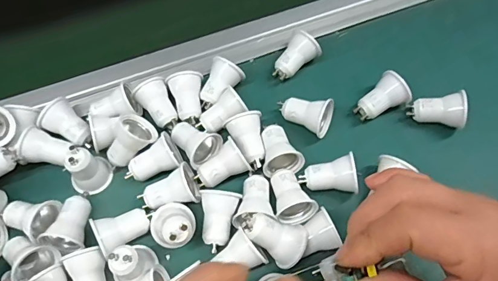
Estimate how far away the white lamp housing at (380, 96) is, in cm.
35.7
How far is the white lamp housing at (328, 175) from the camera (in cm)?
32.3
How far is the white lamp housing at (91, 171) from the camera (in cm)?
32.8
